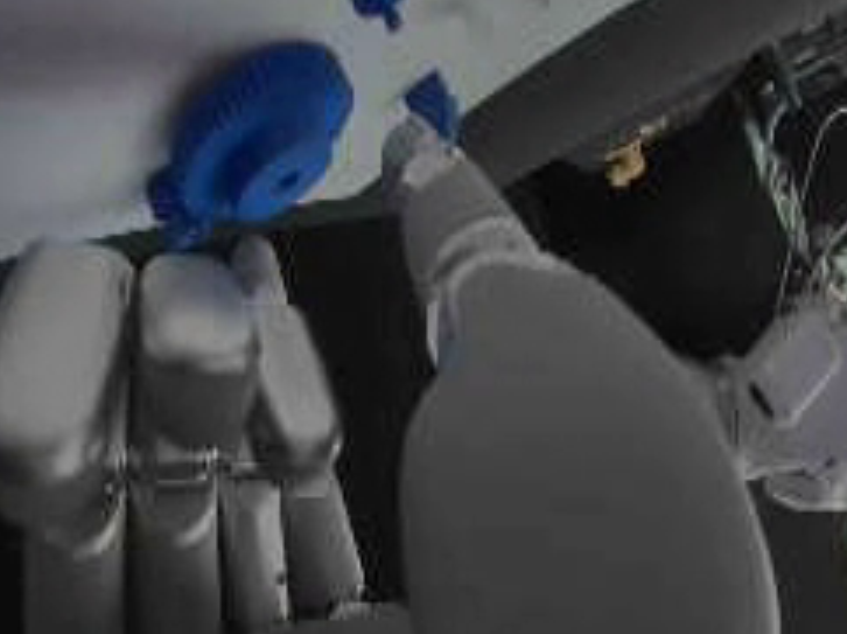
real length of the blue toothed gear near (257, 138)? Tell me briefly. I'd guess 7.3 cm.
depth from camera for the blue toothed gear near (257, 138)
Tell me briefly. Depth: 13.0 cm.
